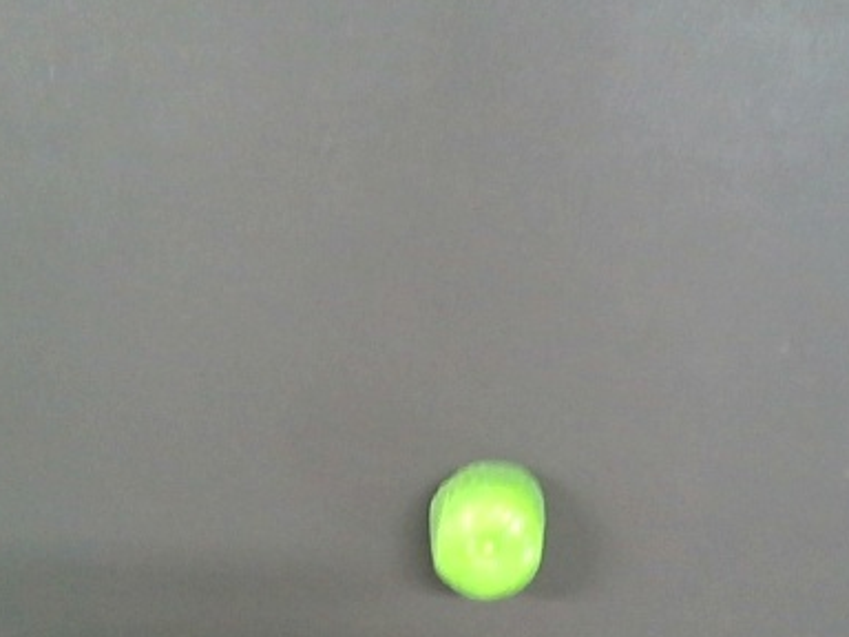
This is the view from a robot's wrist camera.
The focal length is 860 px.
**Question:** Estimate depth: the apple. No need to be exact.
**Answer:** 19 inches.

**Question:** Could you tell me whether the apple would fit into a gap 6 inches wide? Yes or no?
**Answer:** Yes.

